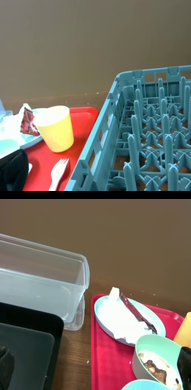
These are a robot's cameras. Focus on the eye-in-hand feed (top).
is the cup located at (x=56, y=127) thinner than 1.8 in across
No.
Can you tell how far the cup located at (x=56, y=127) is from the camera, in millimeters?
343
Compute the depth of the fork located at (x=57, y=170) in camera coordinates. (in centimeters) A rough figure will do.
32
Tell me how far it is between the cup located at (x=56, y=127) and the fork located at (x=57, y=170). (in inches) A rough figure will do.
3
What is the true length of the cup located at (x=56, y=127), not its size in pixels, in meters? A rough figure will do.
0.10
